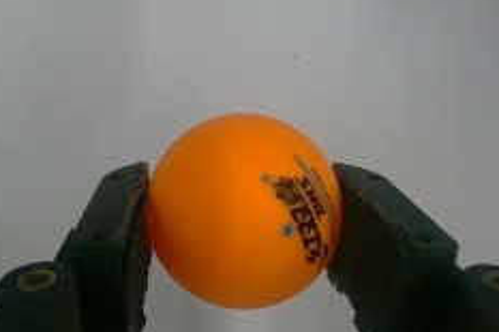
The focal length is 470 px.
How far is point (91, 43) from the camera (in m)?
0.195
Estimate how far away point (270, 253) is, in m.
0.069
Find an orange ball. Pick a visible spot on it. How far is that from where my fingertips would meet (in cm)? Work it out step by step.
Where the fingertips would meet: at (238, 202), depth ≈ 11.4 cm
Orange ball: at (245, 195), depth ≈ 7.0 cm
Ahead = object depth - fingertip depth = 7.0 - 11.4 = -4.4 cm
Right of the fingertips ≈ -0.3 cm
Down from the fingertips ≈ -0.4 cm
Straight-line distance = sqrt(ahead^2 + right^2 + down^2) = sqrt((-4.4)^2 + (-0.3)^2 + (-0.4)^2) = 4.4 cm
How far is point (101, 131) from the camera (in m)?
0.189
